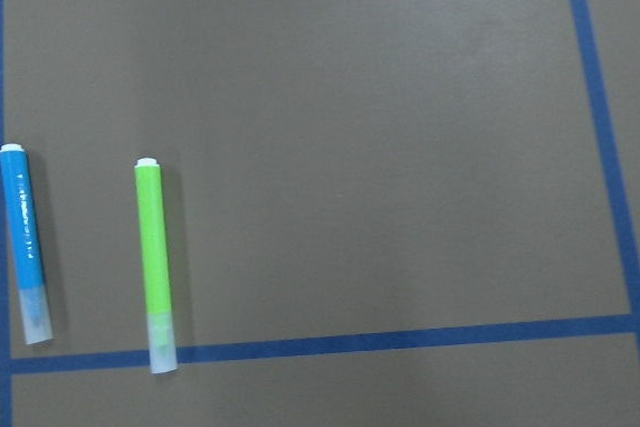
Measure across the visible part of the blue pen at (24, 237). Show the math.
True size ≈ 13.3 cm
Opposite edges: (11, 144), (39, 341)
Size in pixels = √((39 - 11)² + (341 - 144)²) = 199 px
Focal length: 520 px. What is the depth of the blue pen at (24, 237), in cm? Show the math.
Distance from the camera = focal length × true size / size in pixels = 520 × 13.3 / 199 = 34.8 cm
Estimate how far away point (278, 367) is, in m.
0.313
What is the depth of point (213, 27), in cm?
35.2
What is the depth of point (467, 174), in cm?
31.3
